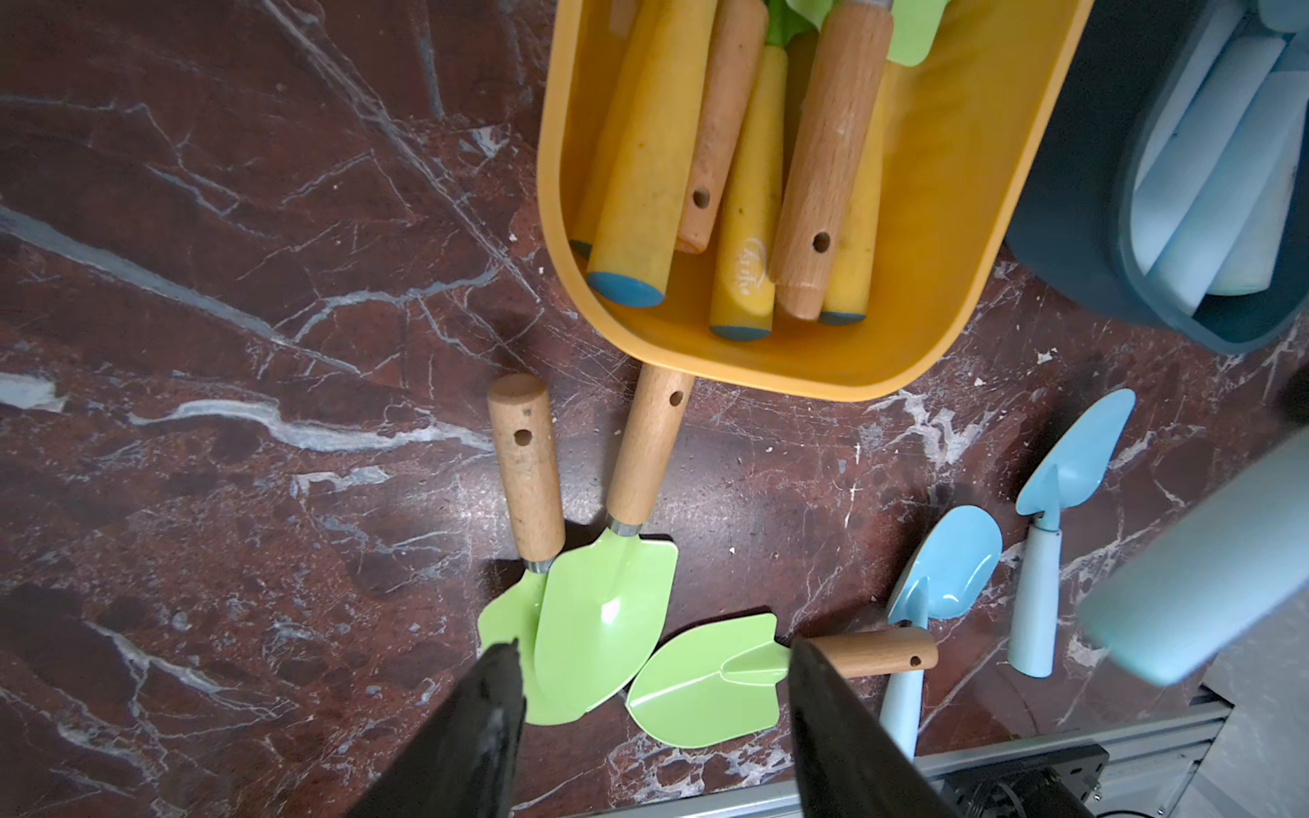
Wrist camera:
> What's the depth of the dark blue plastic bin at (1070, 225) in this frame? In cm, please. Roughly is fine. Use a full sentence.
The z-distance from the camera to the dark blue plastic bin at (1070, 225) is 20 cm.
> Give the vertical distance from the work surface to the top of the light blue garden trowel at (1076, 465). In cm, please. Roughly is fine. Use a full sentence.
The top of the light blue garden trowel at (1076, 465) is 3 cm above the work surface.
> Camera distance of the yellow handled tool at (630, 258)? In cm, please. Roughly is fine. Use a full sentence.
In this image, the depth of the yellow handled tool at (630, 258) is roughly 14 cm.
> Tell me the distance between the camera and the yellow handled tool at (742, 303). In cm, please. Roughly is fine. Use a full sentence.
The camera is separated from the yellow handled tool at (742, 303) by 18 cm.
